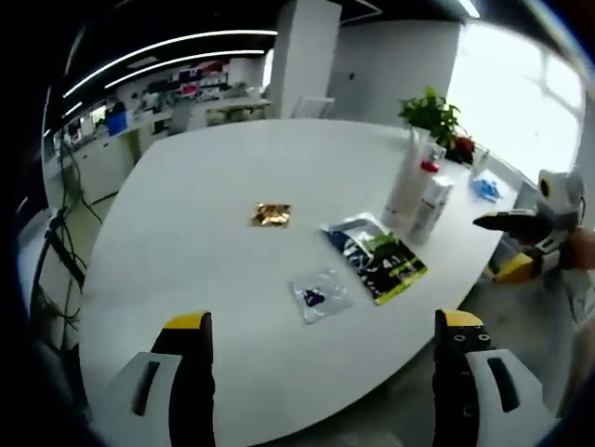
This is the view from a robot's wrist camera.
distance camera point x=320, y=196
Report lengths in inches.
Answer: 15.6in
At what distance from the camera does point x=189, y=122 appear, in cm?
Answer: 147.6cm
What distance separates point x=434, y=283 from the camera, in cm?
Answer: 25.9cm
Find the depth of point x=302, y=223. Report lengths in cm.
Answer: 33.0cm
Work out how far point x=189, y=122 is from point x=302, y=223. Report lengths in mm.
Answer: 2032mm
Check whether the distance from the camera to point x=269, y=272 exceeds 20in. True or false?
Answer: false
